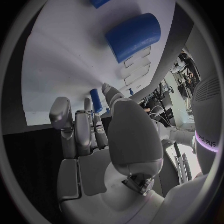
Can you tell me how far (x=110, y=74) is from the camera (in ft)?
0.403

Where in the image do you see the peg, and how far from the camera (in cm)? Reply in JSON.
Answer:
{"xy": [95, 100], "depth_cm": 11.9}

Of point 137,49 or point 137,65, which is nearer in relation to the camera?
point 137,49

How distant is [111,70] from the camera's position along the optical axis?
0.368ft

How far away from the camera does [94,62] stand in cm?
8.2

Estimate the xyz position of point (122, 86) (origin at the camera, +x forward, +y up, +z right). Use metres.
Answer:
(0.194, 0.065, 0.036)

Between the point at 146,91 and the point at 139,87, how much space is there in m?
0.249

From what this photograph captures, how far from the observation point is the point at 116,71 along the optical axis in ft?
0.393

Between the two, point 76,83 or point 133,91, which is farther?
point 133,91

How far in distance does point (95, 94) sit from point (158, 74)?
0.326 m

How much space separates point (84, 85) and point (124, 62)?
8.1 cm

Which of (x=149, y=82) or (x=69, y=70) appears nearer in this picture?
(x=69, y=70)

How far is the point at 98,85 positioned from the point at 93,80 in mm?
21

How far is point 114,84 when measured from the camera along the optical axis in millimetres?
162

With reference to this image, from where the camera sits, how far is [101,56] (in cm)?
7.8

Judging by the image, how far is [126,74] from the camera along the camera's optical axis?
116mm

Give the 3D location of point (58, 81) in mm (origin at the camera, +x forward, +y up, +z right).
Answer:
(71, 37, -80)

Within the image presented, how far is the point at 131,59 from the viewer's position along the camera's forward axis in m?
0.089
